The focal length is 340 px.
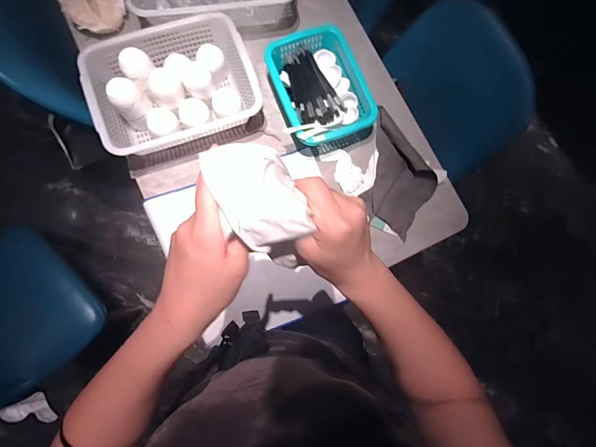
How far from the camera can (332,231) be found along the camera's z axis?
0.278 m

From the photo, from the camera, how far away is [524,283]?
154.9cm

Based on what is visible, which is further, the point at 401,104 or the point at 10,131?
the point at 10,131

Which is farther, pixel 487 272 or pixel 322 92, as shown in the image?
pixel 487 272

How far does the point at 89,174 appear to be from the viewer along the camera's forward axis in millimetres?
1566

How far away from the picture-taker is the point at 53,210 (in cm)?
145.7

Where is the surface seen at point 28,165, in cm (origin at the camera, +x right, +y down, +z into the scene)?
(-116.9, -24.9, 149.5)

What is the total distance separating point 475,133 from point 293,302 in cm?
76.8

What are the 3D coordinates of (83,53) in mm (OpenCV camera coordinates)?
(-473, -373, 765)

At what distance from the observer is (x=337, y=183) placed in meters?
0.847

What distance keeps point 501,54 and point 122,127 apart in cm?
98.4

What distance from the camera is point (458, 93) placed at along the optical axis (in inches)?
41.64

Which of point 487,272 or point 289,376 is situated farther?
point 487,272

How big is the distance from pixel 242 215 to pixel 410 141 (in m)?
0.690

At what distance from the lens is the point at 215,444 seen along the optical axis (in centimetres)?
27.1

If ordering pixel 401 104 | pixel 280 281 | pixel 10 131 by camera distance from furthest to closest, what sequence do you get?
1. pixel 10 131
2. pixel 401 104
3. pixel 280 281

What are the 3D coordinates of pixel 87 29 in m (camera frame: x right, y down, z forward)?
(-0.521, -0.479, 0.863)

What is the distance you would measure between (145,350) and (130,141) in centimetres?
64.6

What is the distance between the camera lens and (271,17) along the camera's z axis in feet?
2.946

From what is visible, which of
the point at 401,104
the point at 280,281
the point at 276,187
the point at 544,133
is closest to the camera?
the point at 276,187

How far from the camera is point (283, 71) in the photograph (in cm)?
84.5

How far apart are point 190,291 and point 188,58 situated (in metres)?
0.734

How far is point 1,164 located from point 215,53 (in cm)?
130.1
